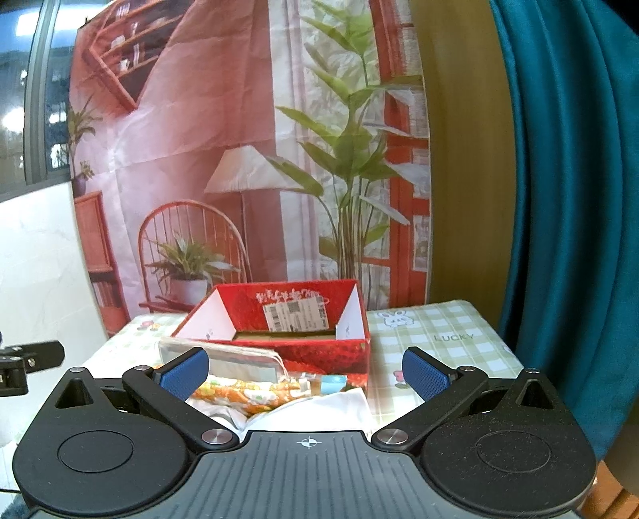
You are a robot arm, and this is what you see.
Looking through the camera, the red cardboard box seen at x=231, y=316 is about 66.4 cm away.
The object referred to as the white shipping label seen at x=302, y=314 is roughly 13.2 cm long.
